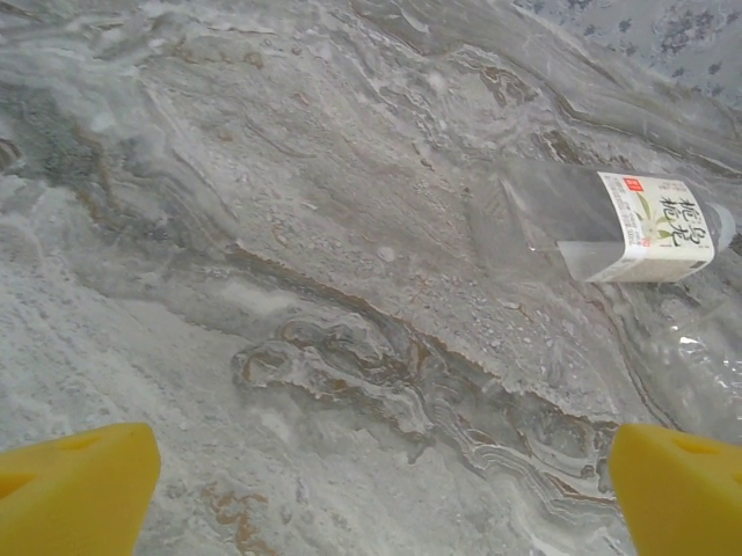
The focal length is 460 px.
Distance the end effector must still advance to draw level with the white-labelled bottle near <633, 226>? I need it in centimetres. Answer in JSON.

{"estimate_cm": 19.2}

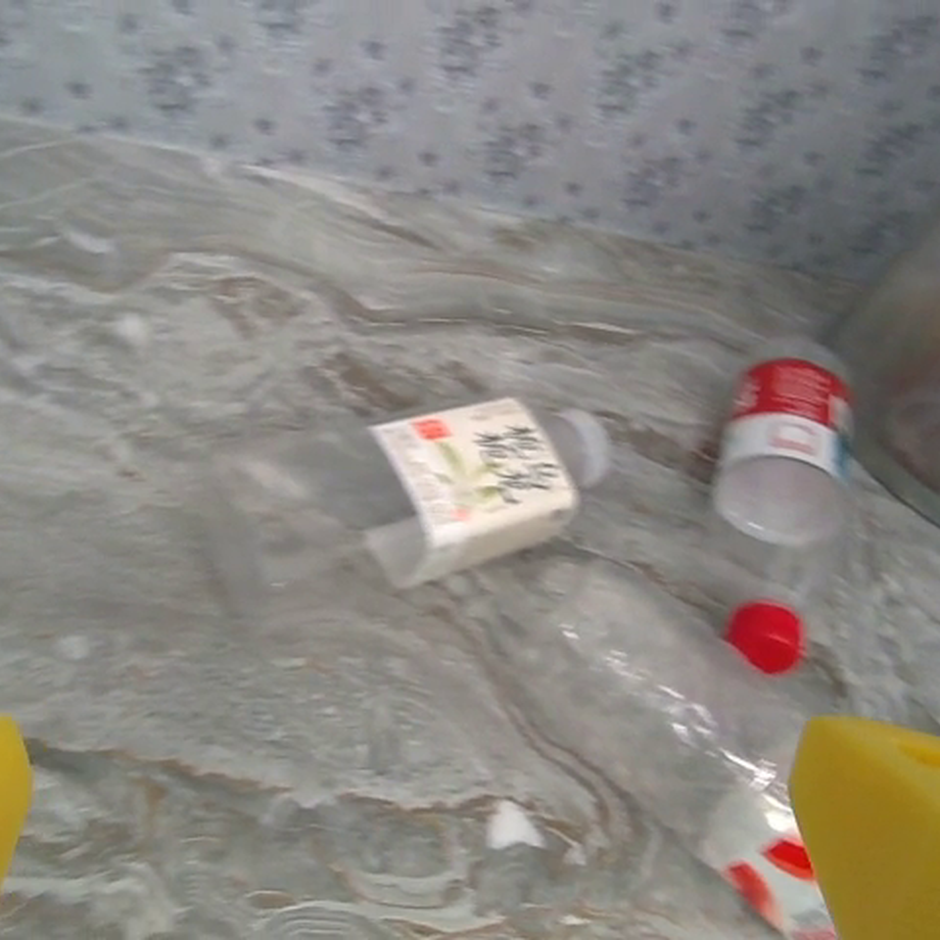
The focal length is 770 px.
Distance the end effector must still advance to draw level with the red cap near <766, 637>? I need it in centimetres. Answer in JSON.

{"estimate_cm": 20.3}

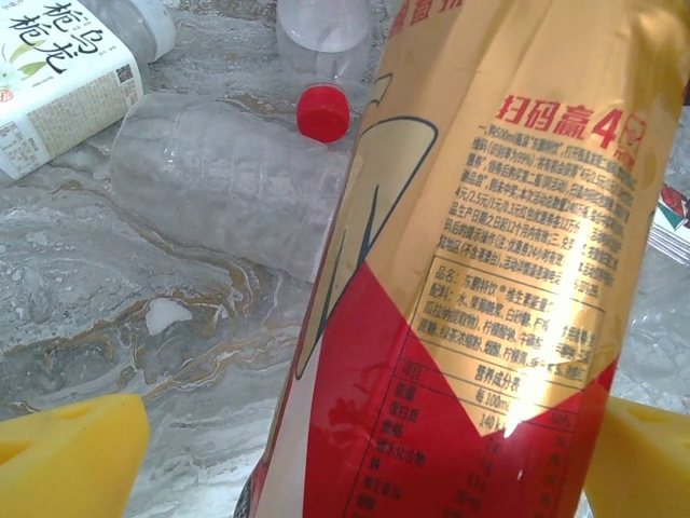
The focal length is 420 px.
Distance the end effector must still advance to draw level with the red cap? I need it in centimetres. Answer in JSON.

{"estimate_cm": 18.8}

